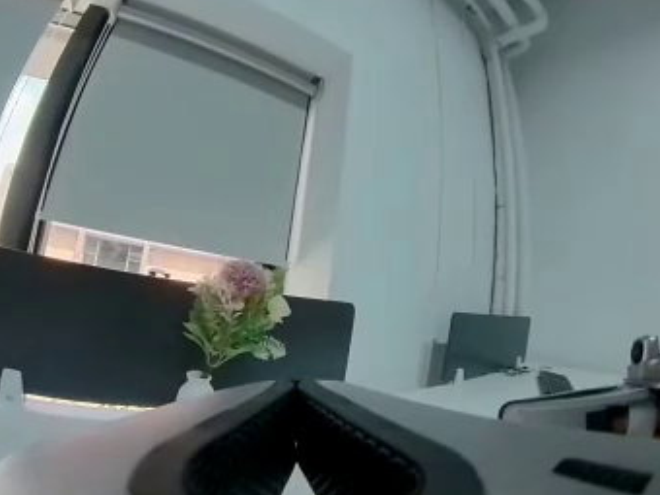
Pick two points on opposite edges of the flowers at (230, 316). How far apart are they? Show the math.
Actual size ≈ 15.1 cm
Edge pixels: (186, 330), (286, 300)
Size in the image = √((286 - 186)² + (330 - 300)²) = 104 px
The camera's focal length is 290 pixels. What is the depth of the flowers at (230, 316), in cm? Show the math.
Depth = focal length × actual size / size in the image = 290 × 15.1 / 104 = 42.1 cm
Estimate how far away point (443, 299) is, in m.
1.019
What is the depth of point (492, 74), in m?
1.398
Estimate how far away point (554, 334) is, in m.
1.139
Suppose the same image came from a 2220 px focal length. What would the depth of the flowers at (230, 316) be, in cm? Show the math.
Depth = focal length × actual size / size in the image = 2220 × 15.1 / 104 = 322.3 cm
